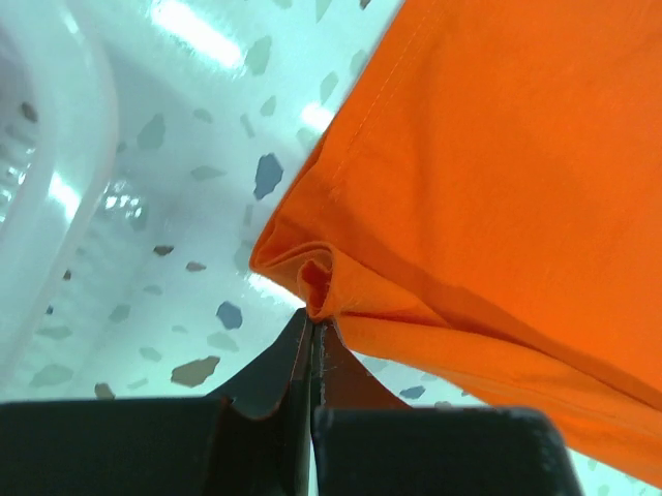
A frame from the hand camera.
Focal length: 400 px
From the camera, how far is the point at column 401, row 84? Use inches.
7.4 inches.
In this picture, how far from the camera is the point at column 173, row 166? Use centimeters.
17.9 centimeters.
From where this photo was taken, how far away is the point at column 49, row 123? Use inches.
6.4 inches.
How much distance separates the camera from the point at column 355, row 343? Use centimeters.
20.5 centimeters.
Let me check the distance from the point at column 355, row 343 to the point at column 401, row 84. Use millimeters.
128 millimeters.
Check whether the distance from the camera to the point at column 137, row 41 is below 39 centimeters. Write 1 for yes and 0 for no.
1
